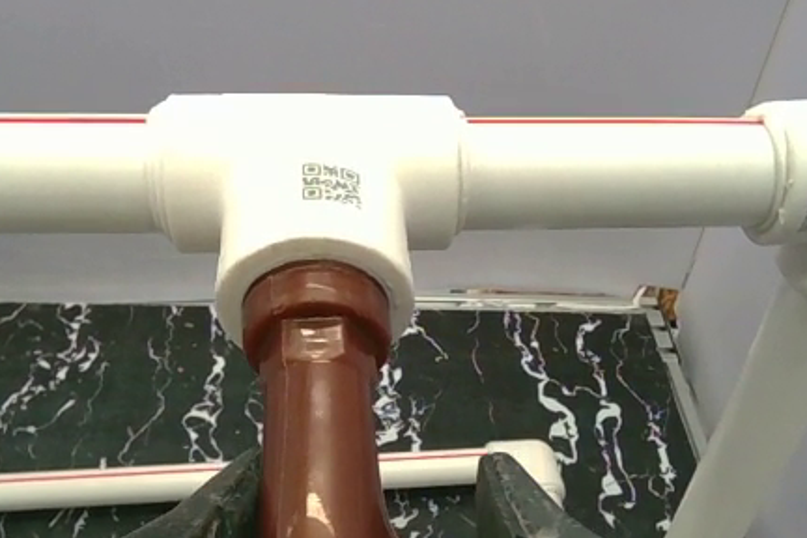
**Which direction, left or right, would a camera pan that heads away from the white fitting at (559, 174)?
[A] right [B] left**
B

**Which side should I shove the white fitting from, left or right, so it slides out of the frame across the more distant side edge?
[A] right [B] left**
A

